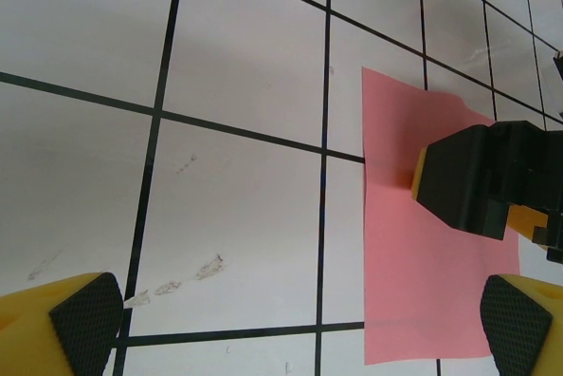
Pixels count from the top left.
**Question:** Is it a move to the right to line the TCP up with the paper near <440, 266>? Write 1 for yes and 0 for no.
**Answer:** 1

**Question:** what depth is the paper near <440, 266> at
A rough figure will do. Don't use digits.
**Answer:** twenty-seven centimetres

